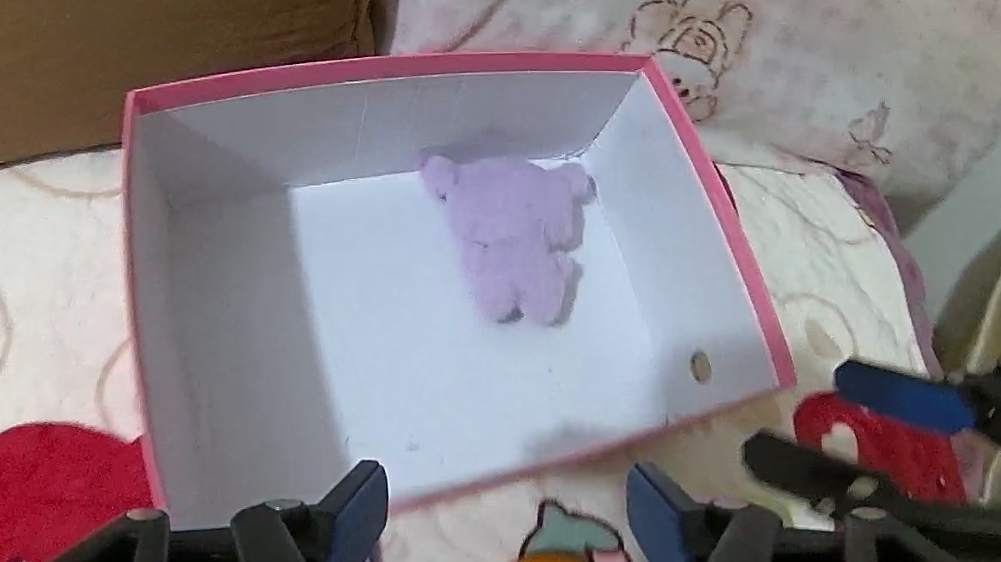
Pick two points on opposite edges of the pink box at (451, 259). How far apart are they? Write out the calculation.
Physical size ~ 22.1 cm
Edges: (428, 57), (478, 485)
Size in pixels = sqrt((478 - 428)**2 + (485 - 57)**2) = 431 px
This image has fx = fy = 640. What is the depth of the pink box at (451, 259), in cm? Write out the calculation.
Depth = focal length * physical size / size in pixels = 640 * 22.1 / 431 = 32.8 cm
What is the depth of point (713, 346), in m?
0.34
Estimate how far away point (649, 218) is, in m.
0.37
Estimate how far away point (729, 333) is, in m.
0.32
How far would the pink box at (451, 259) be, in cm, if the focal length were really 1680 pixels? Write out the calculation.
Depth = focal length * physical size / size in pixels = 1680 * 22.1 / 431 = 86.1 cm
